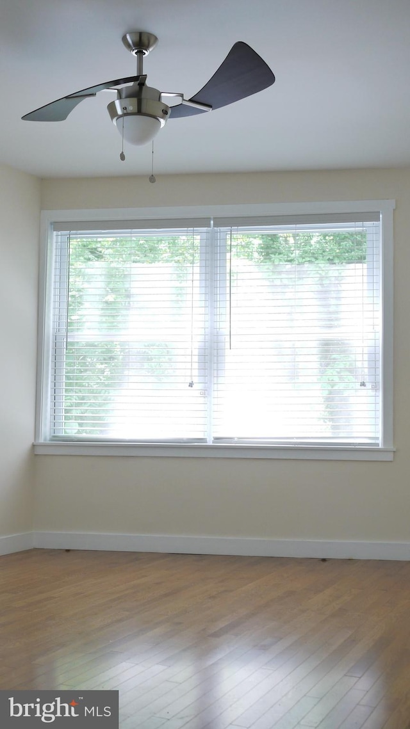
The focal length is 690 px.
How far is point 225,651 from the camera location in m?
2.97

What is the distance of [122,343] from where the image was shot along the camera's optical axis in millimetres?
5258

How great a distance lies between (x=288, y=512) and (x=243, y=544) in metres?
0.40

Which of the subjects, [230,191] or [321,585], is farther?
[230,191]

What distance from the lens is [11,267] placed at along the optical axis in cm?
507

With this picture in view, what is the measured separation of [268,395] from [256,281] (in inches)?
33.5

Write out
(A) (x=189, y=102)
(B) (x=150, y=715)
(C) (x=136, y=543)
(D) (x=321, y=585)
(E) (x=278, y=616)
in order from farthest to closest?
(C) (x=136, y=543)
(D) (x=321, y=585)
(E) (x=278, y=616)
(A) (x=189, y=102)
(B) (x=150, y=715)

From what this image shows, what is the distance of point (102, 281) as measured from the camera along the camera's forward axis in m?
5.31

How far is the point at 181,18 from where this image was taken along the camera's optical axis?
2.98 m

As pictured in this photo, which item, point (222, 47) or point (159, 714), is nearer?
point (159, 714)

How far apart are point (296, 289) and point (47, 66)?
2393 millimetres

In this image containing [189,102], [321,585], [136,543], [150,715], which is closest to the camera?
[150,715]

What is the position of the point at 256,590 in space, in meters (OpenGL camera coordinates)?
(0.30, -1.31, -4.01)

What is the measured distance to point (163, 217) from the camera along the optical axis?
5223mm

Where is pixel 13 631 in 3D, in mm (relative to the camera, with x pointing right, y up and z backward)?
(-883, -1229, -3186)

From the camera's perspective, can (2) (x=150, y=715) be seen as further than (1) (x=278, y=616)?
No

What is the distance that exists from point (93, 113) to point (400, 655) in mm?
3243

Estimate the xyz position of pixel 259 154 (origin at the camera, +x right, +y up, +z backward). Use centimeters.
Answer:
(37, 143, -470)

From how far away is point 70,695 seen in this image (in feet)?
7.98

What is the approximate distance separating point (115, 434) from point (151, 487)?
0.48 metres

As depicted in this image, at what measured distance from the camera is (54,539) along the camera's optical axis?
5188mm

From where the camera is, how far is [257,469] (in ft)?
16.4

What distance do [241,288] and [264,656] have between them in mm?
2874
